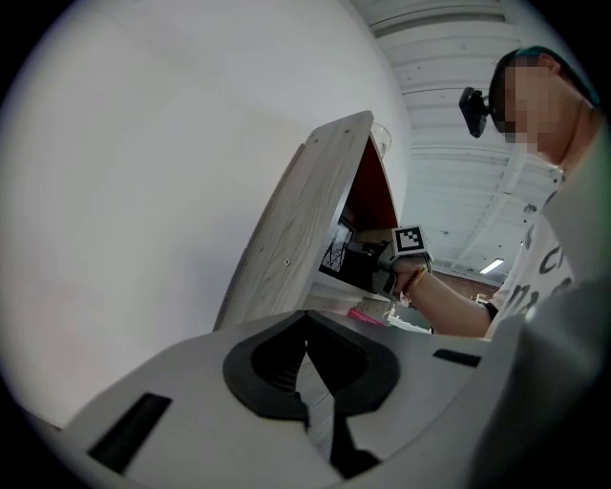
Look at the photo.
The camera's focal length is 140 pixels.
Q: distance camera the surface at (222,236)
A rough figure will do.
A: 19 cm, roughly.
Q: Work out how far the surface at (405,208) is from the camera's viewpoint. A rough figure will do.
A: Estimated at 271 cm.
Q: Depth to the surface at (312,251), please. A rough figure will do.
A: Close to 14 cm.
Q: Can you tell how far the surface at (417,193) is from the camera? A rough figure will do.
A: Around 216 cm.
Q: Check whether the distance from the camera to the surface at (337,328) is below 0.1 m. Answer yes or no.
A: Yes.
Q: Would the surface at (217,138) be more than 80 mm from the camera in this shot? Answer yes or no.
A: Yes.
